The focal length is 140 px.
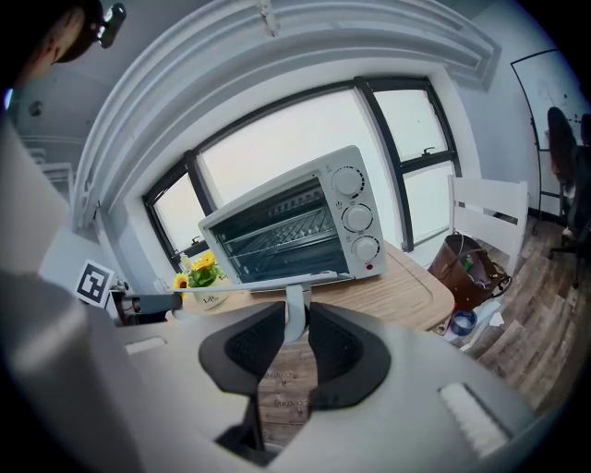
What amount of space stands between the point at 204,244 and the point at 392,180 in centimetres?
193.1

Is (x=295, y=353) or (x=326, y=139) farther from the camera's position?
(x=326, y=139)

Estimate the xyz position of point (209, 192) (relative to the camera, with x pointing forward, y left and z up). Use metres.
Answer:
(1.147, 0.823, 0.383)

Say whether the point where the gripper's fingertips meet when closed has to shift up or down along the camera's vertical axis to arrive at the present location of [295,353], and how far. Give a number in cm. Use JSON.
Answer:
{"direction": "down", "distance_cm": 16.6}

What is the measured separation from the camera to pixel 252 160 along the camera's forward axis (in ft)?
3.560

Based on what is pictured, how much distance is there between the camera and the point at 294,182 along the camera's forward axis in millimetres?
241

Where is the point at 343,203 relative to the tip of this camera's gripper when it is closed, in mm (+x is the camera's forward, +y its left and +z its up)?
(119, -85, 104)

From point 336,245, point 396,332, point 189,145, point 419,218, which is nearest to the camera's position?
point 396,332

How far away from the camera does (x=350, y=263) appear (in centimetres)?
26.7

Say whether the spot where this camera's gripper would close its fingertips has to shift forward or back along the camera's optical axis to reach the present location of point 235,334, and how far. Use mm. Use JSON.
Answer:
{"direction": "back", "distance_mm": 48}

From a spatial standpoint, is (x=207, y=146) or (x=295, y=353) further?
(x=207, y=146)

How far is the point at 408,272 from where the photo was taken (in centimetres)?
24.7

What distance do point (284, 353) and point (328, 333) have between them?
0.219 metres

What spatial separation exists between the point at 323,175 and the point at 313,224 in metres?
0.100

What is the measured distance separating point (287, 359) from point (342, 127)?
4.607 feet

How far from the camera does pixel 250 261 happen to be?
380mm

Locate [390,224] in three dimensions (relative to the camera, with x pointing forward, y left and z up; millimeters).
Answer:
(1187, -893, 82)

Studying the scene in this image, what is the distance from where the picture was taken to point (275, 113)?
3.124 ft

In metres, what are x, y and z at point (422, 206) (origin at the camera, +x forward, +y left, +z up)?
(1.083, -1.238, 0.267)

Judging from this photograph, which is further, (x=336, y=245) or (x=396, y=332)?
(x=336, y=245)

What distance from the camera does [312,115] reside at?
948 mm

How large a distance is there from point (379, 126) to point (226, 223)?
131.4 centimetres

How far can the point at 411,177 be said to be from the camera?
1.010 m

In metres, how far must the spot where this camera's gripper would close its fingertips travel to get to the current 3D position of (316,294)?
0.235

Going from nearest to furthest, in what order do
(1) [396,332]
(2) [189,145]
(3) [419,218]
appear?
(1) [396,332] → (2) [189,145] → (3) [419,218]

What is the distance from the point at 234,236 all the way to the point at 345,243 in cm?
27.8

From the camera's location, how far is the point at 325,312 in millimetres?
84
